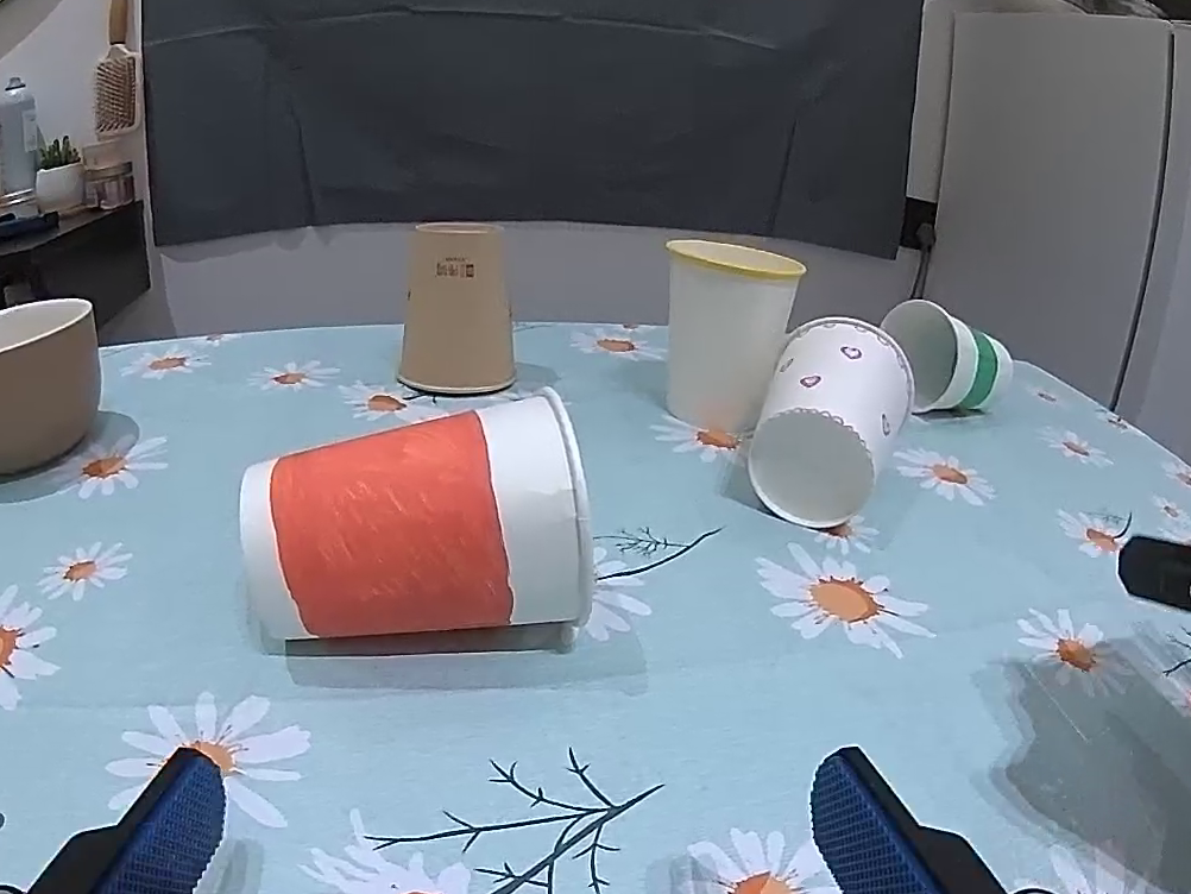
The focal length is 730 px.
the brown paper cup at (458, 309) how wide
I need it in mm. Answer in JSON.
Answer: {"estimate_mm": 57}
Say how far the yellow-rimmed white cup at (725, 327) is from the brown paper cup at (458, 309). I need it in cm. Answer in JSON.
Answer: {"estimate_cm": 13.9}
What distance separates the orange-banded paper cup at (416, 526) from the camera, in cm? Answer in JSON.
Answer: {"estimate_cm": 18.5}
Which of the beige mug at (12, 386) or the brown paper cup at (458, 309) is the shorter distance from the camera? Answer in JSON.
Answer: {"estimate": "beige mug"}
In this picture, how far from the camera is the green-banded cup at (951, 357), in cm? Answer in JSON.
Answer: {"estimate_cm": 38.6}
